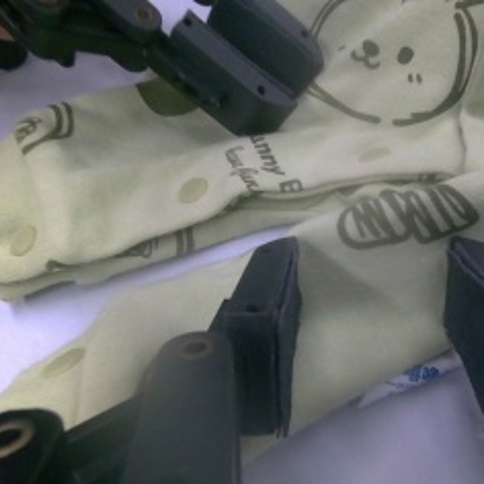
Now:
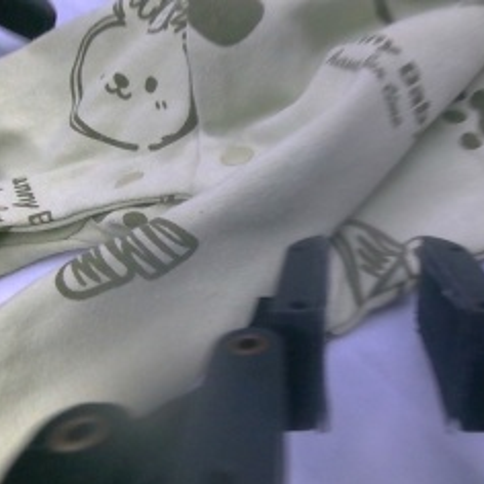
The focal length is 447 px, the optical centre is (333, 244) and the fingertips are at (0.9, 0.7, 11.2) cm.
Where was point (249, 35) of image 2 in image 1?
out of view
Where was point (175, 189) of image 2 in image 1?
[439, 168]
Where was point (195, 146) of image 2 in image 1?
[454, 127]
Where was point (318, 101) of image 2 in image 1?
out of view
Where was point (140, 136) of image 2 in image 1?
[384, 109]
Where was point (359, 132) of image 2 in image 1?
out of view
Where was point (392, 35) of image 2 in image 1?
out of view
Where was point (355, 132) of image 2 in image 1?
out of view
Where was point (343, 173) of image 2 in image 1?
out of view
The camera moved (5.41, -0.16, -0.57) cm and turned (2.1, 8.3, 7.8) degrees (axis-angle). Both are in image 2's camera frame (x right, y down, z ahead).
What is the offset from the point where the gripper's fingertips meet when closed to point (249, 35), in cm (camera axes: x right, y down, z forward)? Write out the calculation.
Match in image 1: out of view, so can't triangulate
Depth ≈ 12.4 cm
Right of the camera = (x - centre x) * depth / focal length = (249 - 333) * 12.4 / 447 = -2.3 cm
Down from the camera = (y - centre y) * depth / focal length = (35 - 244) * 12.4 / 447 = -5.8 cm
Offset = (right, down, depth) - fingertips = (-2.3, -5.8, 12.4) - (0.9, 0.7, 11.2) = (-3.2, -6.5, 1.2) cm
Between the fingers? no
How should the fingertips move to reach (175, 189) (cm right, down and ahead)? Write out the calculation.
Match in image 1: (439, 168)
Lens distortion: small
With the camera's turn undone = (439, 168) rotated by (-2.1, -8.3, -7.8) degrees = (362, 177)
Shift in x = 362 - 175 = 187 px
Pixels from centre = 362 - 333 = 29 px
Depth = (focal length * move right - pixels from centre * move ahead) / shift = (447 * 5.41 - 29 * (-0.57)) / 187 = (2418.27 - (-16.53)) / 187 = 2434.8 / 187 = 13.0 cm
Right of the camera = (x - centre x) * depth / focal length = (175 - 333) * 13.0 / 447 = -4.6 cm
Down from the camera = (y - centre y) * depth / focal length = (189 - 244) * 13.0 / 447 = -1.6 cm
Offset = (right, down, depth) - fingertips = (-4.6, -1.6, 13.0) - (0.9, 0.7, 11.2) = (-5.5, -2.3, 1.8) cm
Between the fingers? no
